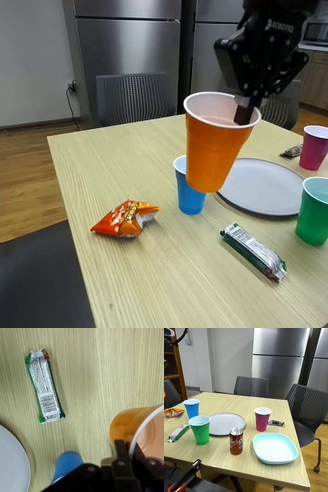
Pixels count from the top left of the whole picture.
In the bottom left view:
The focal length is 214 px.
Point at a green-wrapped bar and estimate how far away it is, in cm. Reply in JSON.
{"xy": [45, 386], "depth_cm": 38.9}
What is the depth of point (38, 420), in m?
0.437
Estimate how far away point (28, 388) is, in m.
0.413
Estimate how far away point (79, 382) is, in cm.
42.1
